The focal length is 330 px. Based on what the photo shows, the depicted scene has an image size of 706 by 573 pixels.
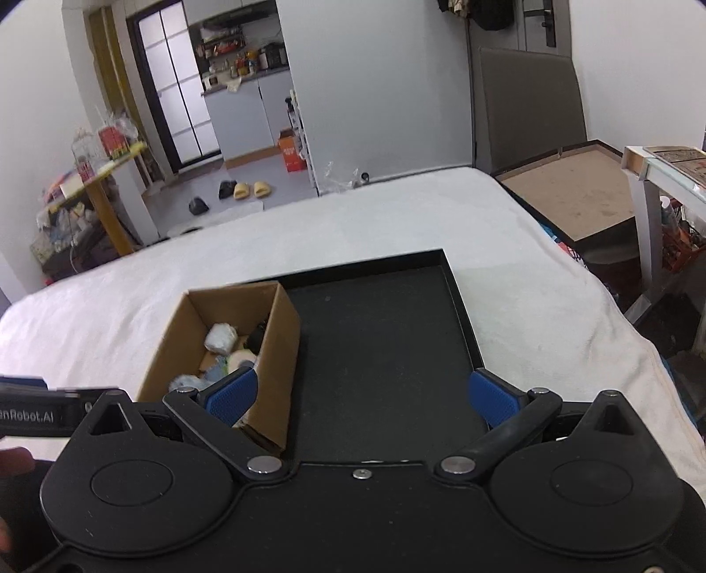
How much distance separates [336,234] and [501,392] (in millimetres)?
509

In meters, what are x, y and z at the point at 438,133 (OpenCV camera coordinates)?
(0.360, -0.753, 1.409)

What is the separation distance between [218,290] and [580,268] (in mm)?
472

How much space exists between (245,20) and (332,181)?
181.6cm

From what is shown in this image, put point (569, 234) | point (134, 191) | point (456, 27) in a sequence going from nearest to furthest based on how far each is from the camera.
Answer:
1. point (569, 234)
2. point (456, 27)
3. point (134, 191)

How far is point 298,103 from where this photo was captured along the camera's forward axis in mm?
1240

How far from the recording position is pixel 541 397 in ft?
0.264

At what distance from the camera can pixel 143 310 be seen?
1.685 ft

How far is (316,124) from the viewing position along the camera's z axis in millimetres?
1305

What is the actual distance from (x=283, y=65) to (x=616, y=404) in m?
2.600

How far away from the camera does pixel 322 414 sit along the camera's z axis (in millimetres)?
318

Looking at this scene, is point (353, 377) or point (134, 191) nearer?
point (353, 377)

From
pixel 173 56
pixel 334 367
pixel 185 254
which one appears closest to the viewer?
pixel 334 367

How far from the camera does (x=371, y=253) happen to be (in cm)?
52.0

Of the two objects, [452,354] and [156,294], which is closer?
[452,354]

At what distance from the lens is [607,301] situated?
13.22 inches

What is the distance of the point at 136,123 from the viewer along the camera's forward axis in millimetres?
2039

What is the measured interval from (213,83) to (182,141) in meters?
0.767

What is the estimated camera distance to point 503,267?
435 mm

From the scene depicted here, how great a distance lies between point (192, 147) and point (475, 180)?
106.48 inches

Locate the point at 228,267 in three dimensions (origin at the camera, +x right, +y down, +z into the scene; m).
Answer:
(-0.244, -0.046, 0.565)

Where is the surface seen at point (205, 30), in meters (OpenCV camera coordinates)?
(-1.234, -2.062, 1.751)

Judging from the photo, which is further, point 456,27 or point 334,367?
point 456,27
